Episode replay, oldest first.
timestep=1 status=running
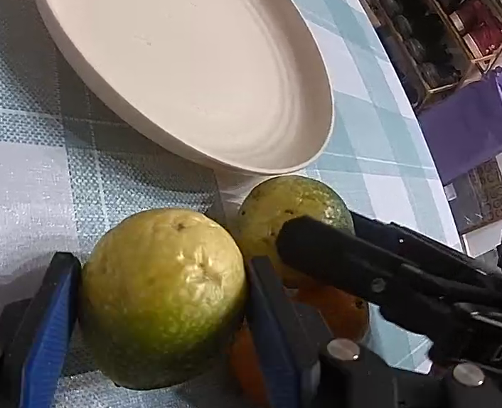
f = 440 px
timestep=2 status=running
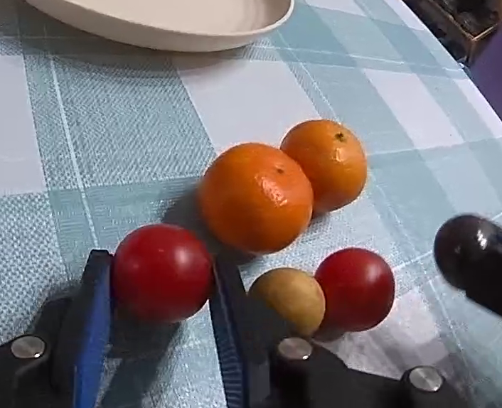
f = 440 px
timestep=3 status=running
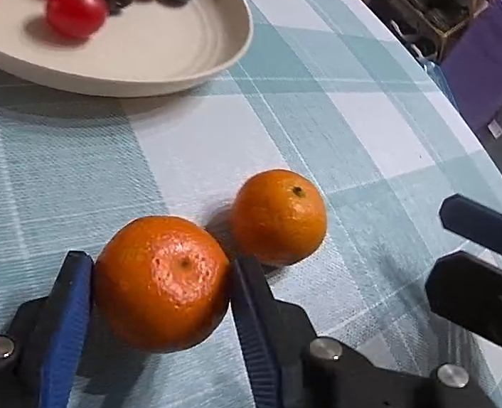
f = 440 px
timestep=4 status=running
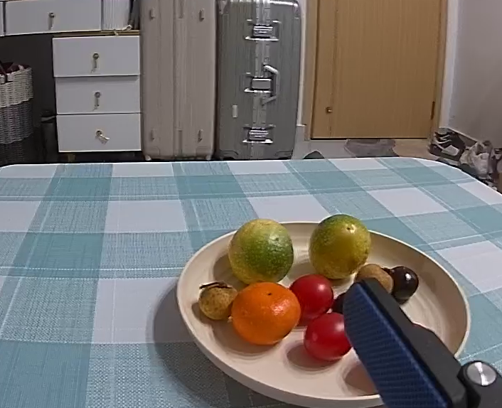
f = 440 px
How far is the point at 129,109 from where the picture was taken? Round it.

184 centimetres.

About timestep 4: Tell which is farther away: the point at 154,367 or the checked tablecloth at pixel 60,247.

The checked tablecloth at pixel 60,247.

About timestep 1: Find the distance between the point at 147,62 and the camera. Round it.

22 centimetres.

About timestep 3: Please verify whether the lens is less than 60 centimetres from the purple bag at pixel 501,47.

Nope.

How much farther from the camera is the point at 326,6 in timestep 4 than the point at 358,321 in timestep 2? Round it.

223 centimetres.

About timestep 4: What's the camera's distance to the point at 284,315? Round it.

29 centimetres.

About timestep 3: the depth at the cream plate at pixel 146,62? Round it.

25 centimetres.

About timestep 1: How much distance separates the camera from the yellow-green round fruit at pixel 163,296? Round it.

10 centimetres.

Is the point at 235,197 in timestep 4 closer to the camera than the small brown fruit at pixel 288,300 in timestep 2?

Nope.

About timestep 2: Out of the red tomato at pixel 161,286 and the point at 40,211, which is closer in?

The red tomato at pixel 161,286.

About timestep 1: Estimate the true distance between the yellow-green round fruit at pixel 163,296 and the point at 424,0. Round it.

222 centimetres.

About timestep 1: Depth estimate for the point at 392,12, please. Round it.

185 centimetres.

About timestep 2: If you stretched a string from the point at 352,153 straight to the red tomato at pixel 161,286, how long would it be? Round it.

12 centimetres.

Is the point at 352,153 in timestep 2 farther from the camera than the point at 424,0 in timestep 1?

Nope.

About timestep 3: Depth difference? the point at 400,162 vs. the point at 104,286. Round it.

22 centimetres.

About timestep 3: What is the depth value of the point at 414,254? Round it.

28 centimetres.

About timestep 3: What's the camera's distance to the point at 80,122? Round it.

20 centimetres.

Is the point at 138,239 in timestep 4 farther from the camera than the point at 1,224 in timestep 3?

Yep.

